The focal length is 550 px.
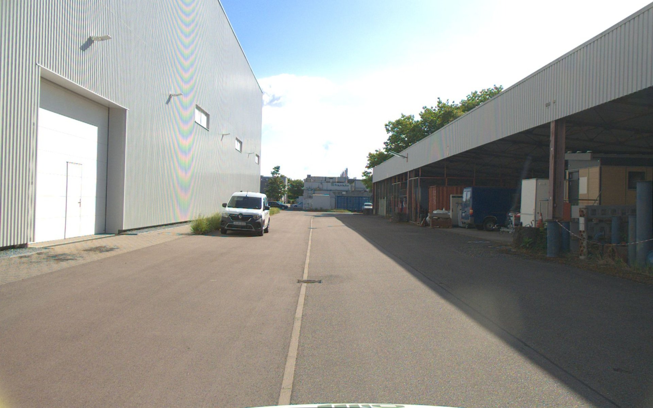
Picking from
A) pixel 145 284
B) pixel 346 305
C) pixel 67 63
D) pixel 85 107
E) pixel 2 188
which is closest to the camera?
pixel 346 305

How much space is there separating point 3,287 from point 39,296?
89cm

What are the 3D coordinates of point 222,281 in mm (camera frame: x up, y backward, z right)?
(-1475, -10481, -2078)

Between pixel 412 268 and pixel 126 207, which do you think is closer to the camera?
pixel 412 268

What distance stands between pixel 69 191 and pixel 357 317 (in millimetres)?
12898

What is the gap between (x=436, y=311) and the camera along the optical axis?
7.76 meters

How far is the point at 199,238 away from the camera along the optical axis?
2059 cm

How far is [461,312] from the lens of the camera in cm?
770

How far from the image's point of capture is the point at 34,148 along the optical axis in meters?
13.6

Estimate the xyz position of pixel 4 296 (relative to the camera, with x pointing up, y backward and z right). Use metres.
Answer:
(-1.31, -7.91, -4.71)

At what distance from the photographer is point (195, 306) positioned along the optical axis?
26.1ft

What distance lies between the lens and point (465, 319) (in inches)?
286

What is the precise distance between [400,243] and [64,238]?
11385mm

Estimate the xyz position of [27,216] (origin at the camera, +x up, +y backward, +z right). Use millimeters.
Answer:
(-358, -13359, -7396)

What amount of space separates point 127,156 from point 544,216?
14.6 meters

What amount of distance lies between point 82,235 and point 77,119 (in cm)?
359

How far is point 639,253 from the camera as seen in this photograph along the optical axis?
42.5 ft

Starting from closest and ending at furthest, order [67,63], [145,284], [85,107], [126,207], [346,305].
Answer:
[346,305], [145,284], [67,63], [85,107], [126,207]

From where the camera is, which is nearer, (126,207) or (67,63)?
(67,63)

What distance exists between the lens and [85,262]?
11891 millimetres

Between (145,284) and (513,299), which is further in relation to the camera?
(145,284)

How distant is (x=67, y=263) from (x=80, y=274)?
157 centimetres

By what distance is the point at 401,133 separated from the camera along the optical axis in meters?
75.6
